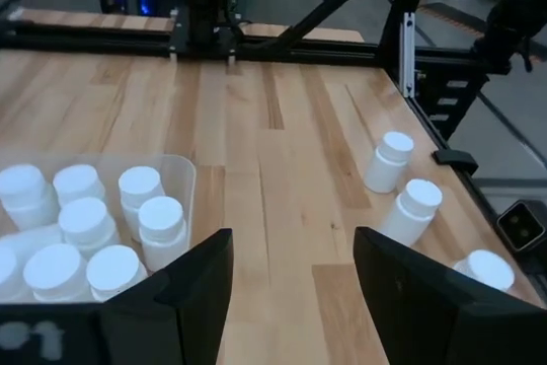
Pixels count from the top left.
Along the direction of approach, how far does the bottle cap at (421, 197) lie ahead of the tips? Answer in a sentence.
For the fingertips to be even with the bottle cap at (421, 197), the arm must advance 198 mm.
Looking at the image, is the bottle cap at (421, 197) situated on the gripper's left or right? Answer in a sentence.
To bring the tool in line with the bottle cap at (421, 197), nudge it right.
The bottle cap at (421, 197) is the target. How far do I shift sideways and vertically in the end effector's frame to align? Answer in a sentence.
It's 138 mm to the right and 63 mm down in the gripper's frame.
